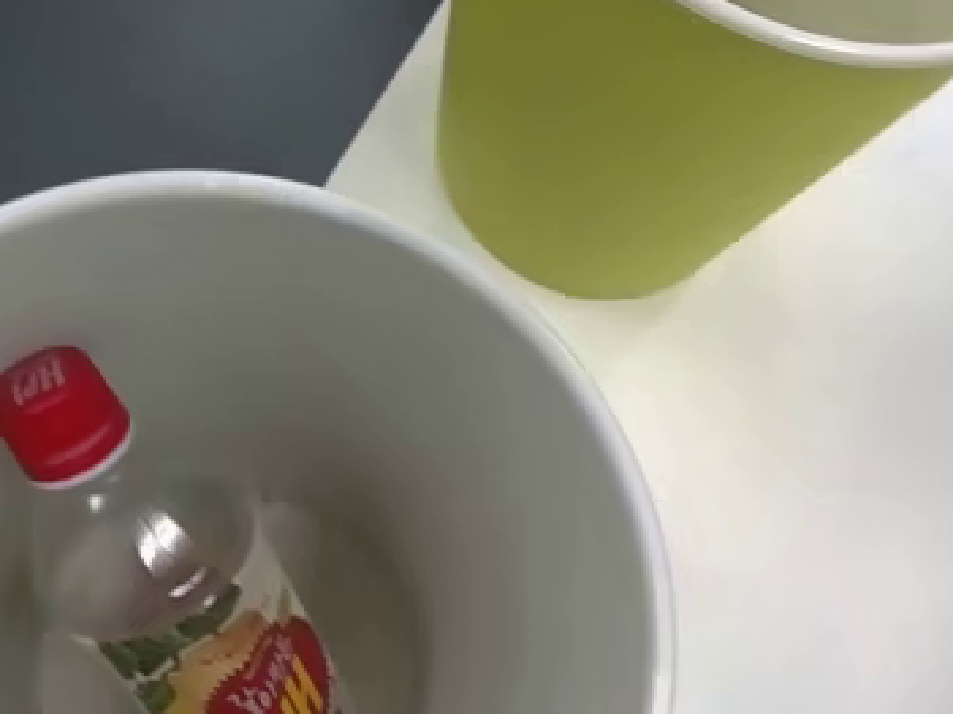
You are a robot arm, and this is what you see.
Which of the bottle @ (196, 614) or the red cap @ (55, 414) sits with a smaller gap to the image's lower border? the bottle
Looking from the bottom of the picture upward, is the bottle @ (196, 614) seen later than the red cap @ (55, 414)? no
